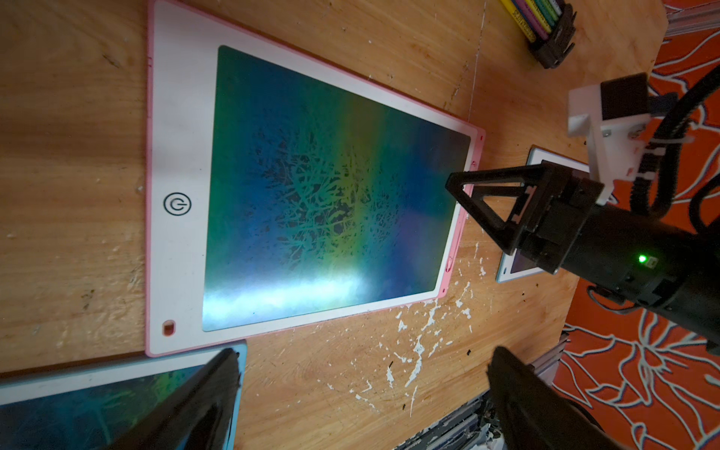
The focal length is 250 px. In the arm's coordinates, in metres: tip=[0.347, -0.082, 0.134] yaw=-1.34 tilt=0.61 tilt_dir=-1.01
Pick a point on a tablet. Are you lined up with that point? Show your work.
Tablet: at (306, 224)
Where the gripper would land if it went straight down: (278, 255)
Error right in the image ≈ 0.023 m
Error up in the image ≈ 0.018 m
Image right, in the arm's axes = (cos(yaw), sin(yaw)) = (cos(-1.34), sin(-1.34)) = (0.229, -0.973)
Image up, in the arm's axes = (-sin(yaw), cos(yaw)) = (0.973, 0.229)
Move = error right × image right + error up × image up = 0.023 × (0.229, -0.973) + 0.018 × (0.973, 0.229) = (0.023, -0.018) m
Goal = tip + move = (0.347, -0.082) + (0.023, -0.018) = (0.370, -0.100) m
Distance to move = √(0.023² + (-0.018)²) = 0.029 m
Lined up (within 0.02 m)? 0.029 ≥ 0.02, so no
